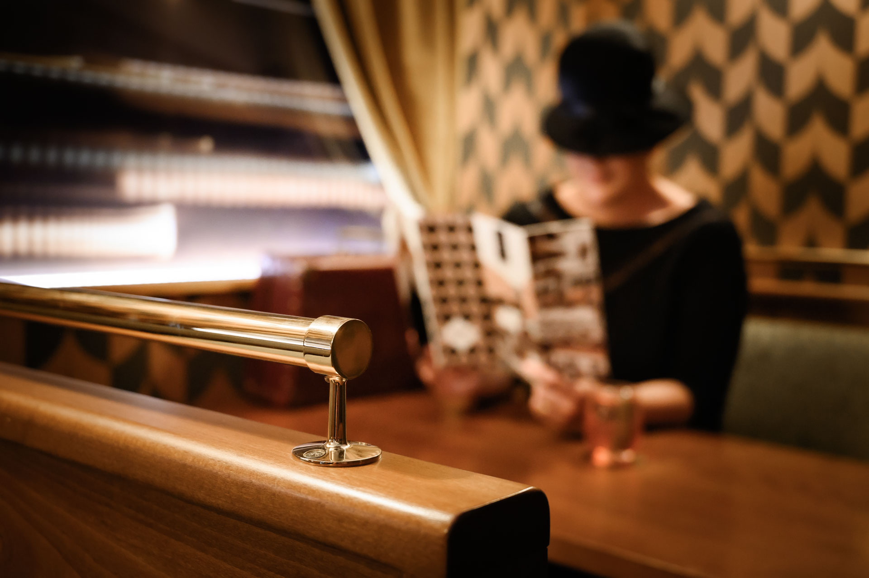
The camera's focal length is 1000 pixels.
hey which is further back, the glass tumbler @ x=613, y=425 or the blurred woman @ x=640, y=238 The blurred woman
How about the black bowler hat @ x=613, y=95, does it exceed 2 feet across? No
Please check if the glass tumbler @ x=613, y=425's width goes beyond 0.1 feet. Yes
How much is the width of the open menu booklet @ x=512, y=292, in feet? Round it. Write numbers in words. One foot
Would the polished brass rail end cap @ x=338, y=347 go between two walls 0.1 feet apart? No
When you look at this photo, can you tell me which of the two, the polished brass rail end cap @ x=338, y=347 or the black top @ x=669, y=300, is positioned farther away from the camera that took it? The black top
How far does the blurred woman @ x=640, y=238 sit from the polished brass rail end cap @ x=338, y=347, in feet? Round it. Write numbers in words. Four feet
